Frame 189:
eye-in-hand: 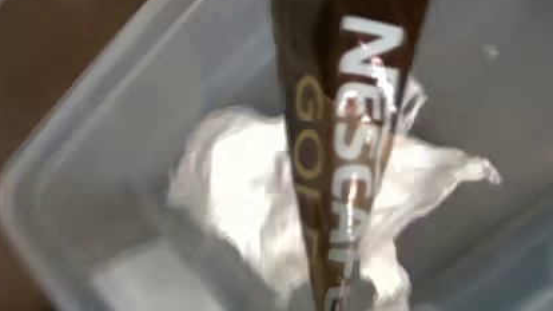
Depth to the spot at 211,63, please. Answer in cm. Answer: About 27.8 cm.
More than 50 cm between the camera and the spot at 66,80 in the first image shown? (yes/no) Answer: no
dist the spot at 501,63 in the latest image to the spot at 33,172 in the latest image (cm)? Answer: It comes to 31.6 cm.
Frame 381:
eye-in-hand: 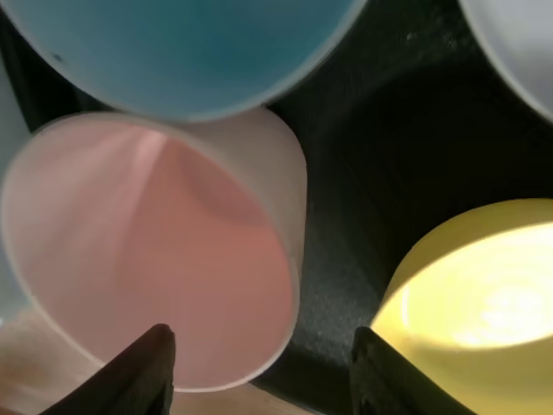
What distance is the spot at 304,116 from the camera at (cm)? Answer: I'd say 15.0 cm.
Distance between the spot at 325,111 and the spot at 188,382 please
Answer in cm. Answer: About 10.6 cm.
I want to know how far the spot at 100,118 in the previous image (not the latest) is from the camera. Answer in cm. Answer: I'd say 30.7 cm.
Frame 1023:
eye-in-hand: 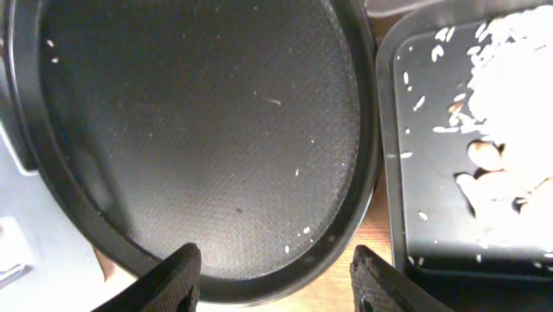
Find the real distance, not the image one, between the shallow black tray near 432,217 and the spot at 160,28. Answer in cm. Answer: 25.3 cm
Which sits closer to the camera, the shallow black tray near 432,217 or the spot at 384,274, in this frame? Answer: the spot at 384,274
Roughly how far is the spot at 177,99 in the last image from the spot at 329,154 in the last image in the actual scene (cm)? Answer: It comes to 13.6 cm.
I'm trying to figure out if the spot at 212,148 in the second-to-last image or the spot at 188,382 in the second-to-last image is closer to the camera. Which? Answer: Looks like the spot at 212,148 in the second-to-last image.
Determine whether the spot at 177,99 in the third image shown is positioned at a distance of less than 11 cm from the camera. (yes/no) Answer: no
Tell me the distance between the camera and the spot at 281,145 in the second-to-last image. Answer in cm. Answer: 12.5 cm from the camera.
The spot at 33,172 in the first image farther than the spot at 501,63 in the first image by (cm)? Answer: About 10.3 cm further away.
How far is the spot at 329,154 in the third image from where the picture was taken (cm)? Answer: Estimated at 20.8 cm.
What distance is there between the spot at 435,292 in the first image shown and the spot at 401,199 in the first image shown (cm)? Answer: ~6.8 cm
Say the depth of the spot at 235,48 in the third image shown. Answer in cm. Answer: I'd estimate 20.9 cm.
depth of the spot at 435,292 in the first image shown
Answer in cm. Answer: It's roughly 24.0 cm from the lens.
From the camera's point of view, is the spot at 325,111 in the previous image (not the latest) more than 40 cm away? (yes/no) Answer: no
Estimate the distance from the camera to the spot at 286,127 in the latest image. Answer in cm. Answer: Around 21.3 cm.
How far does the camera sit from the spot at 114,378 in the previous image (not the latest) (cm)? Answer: 6.4 cm from the camera.
